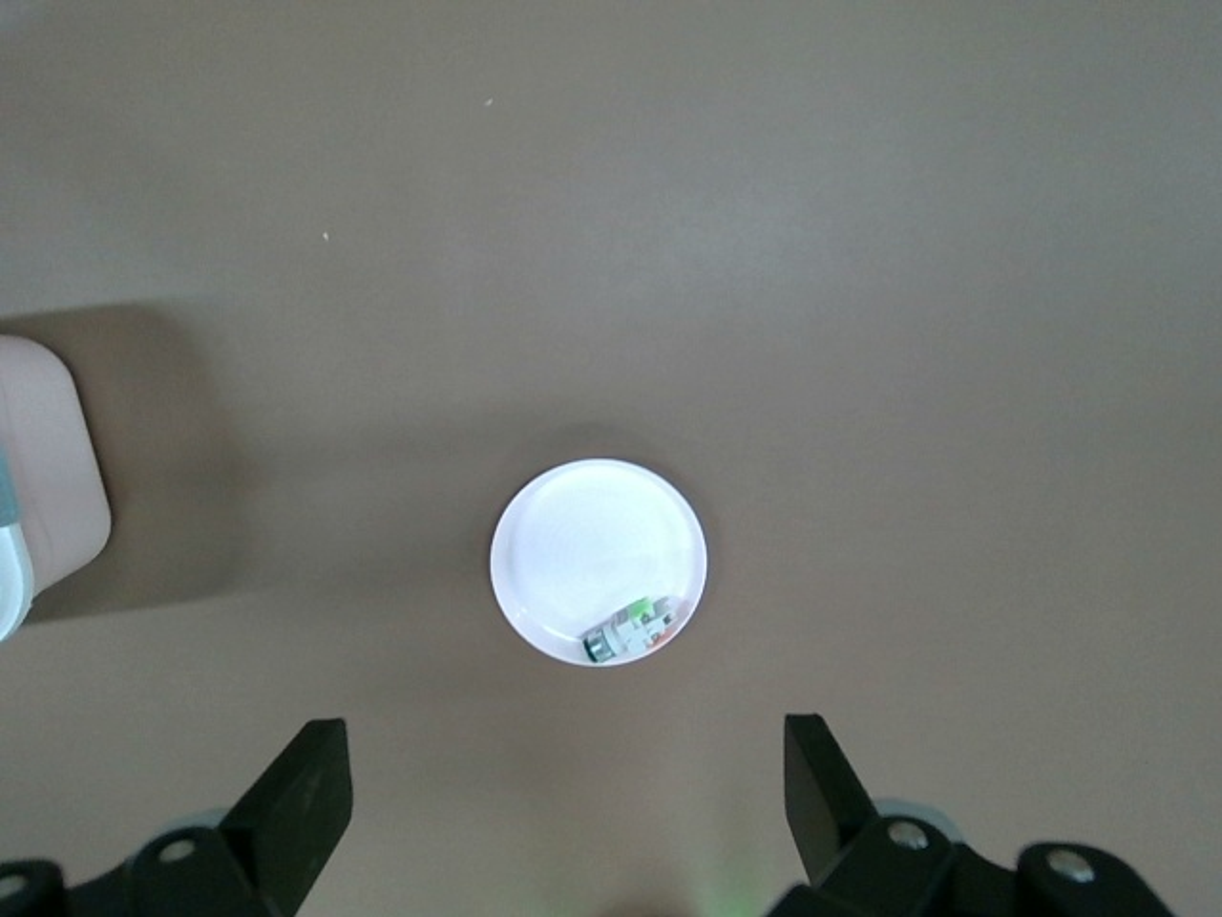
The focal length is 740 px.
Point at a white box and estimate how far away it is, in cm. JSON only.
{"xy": [41, 480], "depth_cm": 53.1}
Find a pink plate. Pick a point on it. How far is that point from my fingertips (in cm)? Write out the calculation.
Where the fingertips would meet: at (566, 730), depth ≈ 16.4 cm
Pink plate: at (573, 533), depth ≈ 64.0 cm
Forward = object depth − fingertip depth = 64.0 − 16.4 = 47.6 cm
Right of the fingertips ≈ -2.5 cm
Down from the fingertips ≈ 0.3 cm
Straight-line distance = √(forward² + right² + down²) = √(47.6² + (-2.5)² + 0.3²) = 47.7 cm
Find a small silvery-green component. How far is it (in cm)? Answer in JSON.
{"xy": [632, 629], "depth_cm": 62.8}
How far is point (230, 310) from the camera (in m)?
0.599
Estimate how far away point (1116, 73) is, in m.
0.579
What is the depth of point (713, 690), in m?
0.673
